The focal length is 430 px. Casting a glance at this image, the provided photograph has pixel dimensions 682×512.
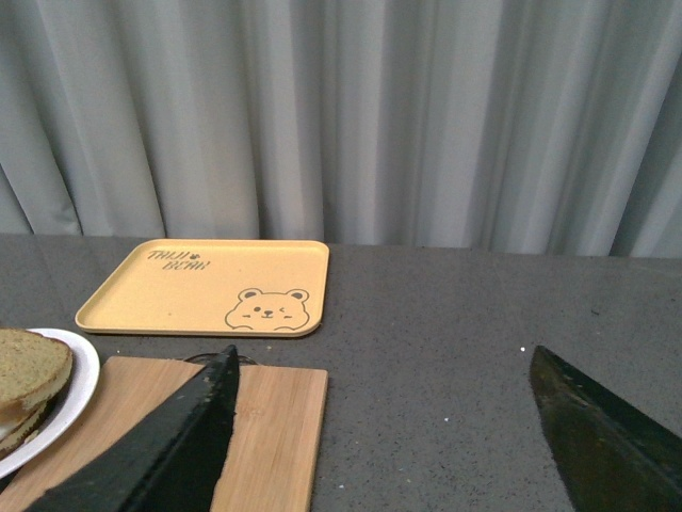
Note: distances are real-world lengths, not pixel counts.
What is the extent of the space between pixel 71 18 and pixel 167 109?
0.15 m

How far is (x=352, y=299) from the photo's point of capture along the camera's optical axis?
58.2 centimetres

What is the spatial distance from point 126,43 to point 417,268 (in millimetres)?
527

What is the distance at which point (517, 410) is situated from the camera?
0.42 metres

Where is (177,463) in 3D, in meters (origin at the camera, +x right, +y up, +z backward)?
(-0.027, -0.033, -0.069)

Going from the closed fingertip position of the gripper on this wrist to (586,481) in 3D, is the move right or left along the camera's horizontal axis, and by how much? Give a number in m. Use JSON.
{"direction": "right", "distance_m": 0.039}

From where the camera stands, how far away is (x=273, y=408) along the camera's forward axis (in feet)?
1.30

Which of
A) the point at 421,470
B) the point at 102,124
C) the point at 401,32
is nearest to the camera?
the point at 421,470

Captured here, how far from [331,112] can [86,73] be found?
13.50 inches

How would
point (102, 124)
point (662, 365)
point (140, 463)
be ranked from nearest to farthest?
point (140, 463) < point (662, 365) < point (102, 124)

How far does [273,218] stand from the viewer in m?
0.73

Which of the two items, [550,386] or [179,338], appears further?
[179,338]

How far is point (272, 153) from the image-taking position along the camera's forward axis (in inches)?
26.10

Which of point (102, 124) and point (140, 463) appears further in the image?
point (102, 124)

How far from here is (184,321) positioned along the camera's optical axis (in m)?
0.54

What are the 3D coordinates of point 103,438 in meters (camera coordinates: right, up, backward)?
(-0.212, -0.158, -0.375)

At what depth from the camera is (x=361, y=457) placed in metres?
0.37

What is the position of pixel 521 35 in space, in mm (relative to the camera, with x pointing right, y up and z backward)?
(246, 308, -575)

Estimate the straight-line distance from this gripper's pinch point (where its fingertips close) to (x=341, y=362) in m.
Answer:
0.39

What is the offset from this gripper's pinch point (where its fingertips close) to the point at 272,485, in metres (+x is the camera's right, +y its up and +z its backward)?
(-0.062, -0.153, -0.229)

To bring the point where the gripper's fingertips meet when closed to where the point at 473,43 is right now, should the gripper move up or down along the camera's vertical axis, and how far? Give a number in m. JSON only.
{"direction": "up", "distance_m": 0.313}

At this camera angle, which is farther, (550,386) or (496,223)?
(496,223)

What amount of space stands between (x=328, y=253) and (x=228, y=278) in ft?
0.52

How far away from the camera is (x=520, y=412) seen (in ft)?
1.36

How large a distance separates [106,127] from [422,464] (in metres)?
0.61

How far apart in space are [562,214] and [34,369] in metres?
0.74

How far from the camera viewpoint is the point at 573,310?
558mm
